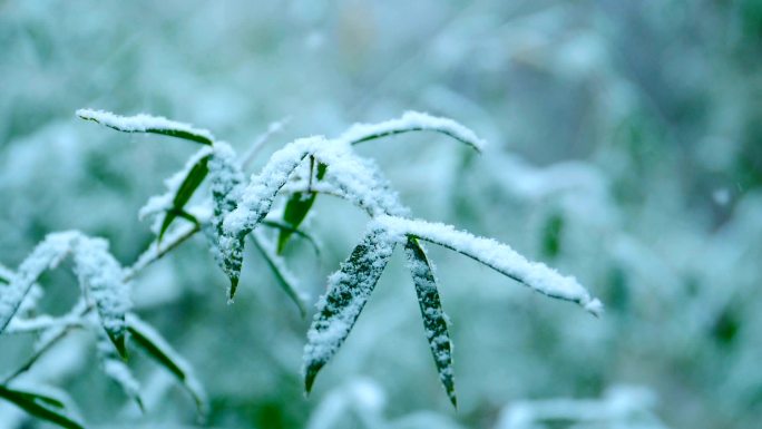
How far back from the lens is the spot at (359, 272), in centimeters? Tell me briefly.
About 45.0 cm from the camera.
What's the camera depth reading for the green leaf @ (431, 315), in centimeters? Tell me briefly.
Close to 44.6 cm.
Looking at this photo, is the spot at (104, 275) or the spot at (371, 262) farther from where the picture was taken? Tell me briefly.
The spot at (104, 275) is the farther one.
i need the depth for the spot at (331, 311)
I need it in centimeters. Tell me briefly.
Close to 45.0 cm.
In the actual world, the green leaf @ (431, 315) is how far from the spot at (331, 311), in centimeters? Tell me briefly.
Around 4.6 cm.
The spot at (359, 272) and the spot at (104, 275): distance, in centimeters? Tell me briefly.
17.2 cm
